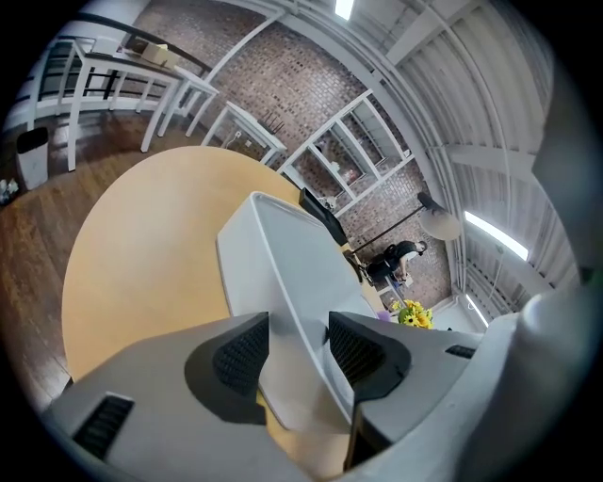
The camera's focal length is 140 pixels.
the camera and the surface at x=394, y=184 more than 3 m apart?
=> no
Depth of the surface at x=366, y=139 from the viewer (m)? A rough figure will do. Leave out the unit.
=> 1.9
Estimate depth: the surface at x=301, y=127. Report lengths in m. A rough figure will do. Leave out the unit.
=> 1.9
